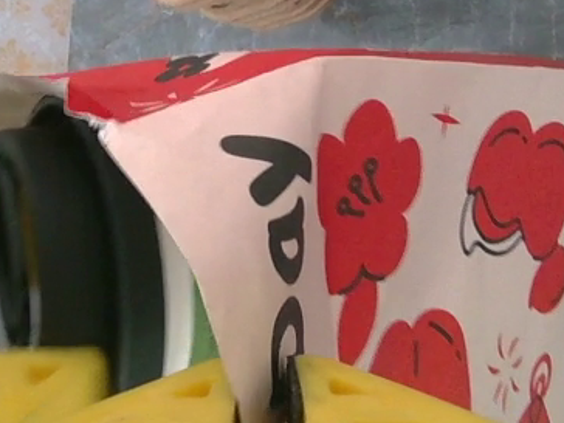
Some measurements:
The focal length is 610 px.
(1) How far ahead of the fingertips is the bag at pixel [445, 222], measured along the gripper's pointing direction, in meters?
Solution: 0.052 meters
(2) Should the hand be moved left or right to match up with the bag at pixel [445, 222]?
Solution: right
